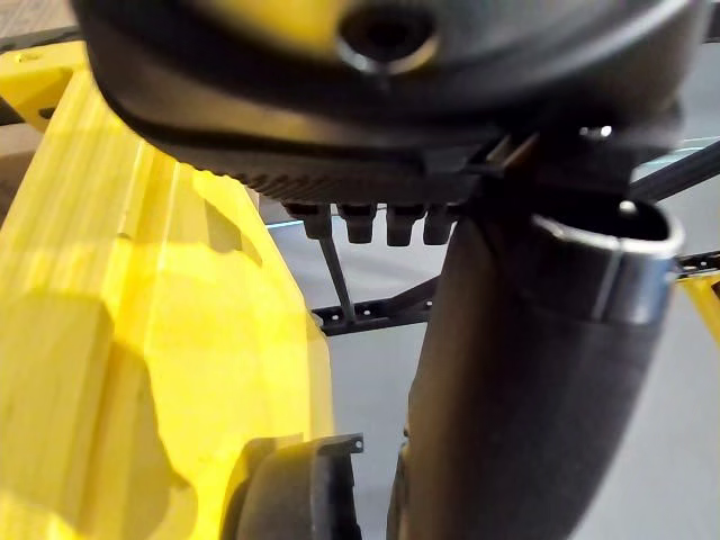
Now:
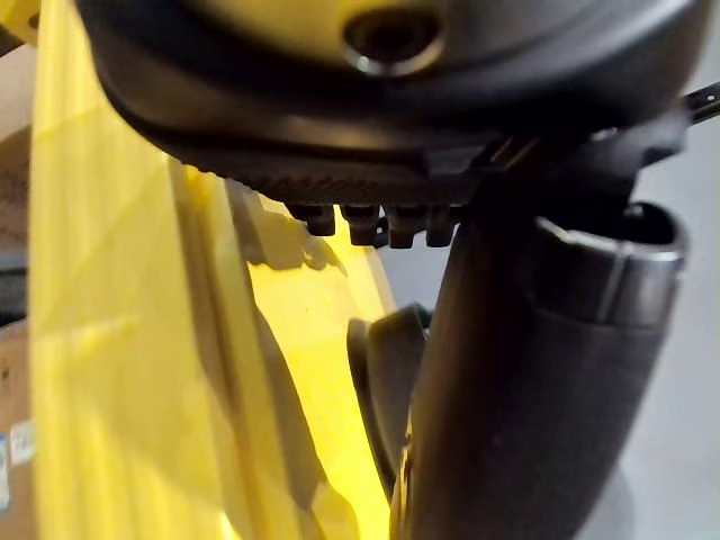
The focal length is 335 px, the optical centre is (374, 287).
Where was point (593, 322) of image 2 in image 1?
on the gripper
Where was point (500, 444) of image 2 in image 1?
on the gripper
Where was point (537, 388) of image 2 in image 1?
on the gripper
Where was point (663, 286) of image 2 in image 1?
on the gripper
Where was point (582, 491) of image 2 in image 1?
on the gripper
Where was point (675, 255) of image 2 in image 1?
on the gripper
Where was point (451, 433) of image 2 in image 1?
on the gripper
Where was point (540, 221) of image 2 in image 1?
on the gripper
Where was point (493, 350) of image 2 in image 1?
on the gripper
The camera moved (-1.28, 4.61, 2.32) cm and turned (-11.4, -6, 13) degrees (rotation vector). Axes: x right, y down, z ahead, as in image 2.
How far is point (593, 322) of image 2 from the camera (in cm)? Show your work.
In image 1: it moves with the camera, so can't triangulate
Estimated depth ~ 4.2 cm
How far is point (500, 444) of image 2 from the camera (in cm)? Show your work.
In image 1: it moves with the camera, so can't triangulate
Estimated depth ~ 5.2 cm
